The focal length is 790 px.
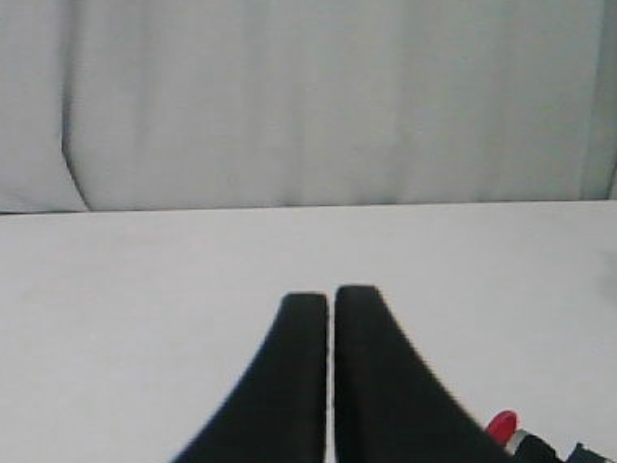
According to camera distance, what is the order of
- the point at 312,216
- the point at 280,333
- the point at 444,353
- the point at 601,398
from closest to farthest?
the point at 280,333, the point at 601,398, the point at 444,353, the point at 312,216

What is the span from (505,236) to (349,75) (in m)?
0.18

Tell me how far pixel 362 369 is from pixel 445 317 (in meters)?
0.46

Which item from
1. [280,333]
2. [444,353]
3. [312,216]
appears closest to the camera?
[280,333]

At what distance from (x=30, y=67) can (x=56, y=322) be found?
7.80 inches

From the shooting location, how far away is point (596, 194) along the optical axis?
2.309 ft

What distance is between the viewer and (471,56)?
623 millimetres

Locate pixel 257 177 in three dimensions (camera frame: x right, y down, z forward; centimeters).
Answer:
(-4.3, -4.5, 67.4)

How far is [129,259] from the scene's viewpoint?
0.62 metres

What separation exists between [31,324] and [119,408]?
0.11 m

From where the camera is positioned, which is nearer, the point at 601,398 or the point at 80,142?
the point at 601,398

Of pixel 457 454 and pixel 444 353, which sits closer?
pixel 457 454

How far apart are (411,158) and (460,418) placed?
60.0 cm

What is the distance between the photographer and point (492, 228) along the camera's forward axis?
25.81 inches

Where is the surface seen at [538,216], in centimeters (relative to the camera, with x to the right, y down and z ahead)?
(19.5, -1.2, 67.2)

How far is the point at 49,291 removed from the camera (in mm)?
579

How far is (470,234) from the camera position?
0.65 meters

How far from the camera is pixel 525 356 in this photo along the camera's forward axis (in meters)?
0.50

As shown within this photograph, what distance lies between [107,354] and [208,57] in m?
0.24

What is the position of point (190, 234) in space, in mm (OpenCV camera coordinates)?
(-94, 2, 648)

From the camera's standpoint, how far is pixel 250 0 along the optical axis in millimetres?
594

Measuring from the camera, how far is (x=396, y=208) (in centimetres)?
68.7

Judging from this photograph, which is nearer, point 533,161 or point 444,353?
point 444,353
